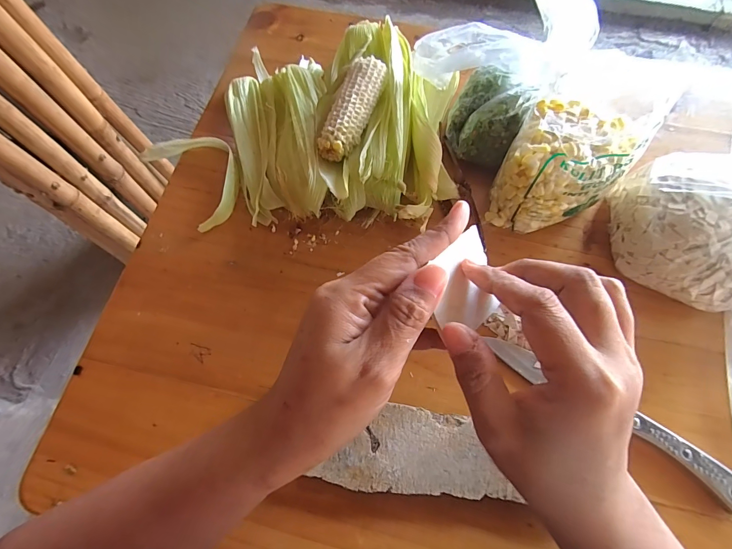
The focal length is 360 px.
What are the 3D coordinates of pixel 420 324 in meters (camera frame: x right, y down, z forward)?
(0.025, 0.023, 0.167)

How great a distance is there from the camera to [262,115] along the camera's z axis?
15.11 inches

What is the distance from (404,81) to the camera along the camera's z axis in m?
0.34

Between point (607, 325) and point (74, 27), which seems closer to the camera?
point (607, 325)

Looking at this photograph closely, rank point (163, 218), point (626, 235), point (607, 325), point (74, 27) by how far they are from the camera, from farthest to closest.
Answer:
1. point (74, 27)
2. point (163, 218)
3. point (626, 235)
4. point (607, 325)

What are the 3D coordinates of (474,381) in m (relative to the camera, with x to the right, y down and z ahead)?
(0.051, 0.050, 0.168)

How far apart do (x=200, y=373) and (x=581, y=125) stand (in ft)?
1.21

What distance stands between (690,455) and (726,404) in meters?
0.06

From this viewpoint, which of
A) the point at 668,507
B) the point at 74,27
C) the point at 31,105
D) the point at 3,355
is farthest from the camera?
the point at 74,27

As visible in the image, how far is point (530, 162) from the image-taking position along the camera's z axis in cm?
27.8

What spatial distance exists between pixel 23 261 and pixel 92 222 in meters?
0.63

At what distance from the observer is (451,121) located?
0.35 metres

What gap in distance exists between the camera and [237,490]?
0.17 metres

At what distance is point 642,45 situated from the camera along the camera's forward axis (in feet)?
4.78

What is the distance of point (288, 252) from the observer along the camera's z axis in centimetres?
34.3

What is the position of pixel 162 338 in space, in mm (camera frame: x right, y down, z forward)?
(-177, 55, 312)

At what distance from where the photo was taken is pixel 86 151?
73.9 cm

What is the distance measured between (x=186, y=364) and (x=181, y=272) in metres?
0.09

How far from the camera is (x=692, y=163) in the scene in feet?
1.01

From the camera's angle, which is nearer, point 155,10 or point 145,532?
point 145,532

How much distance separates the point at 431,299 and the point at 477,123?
0.24m

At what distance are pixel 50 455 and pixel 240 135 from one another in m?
0.32

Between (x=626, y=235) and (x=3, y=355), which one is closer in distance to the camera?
(x=626, y=235)
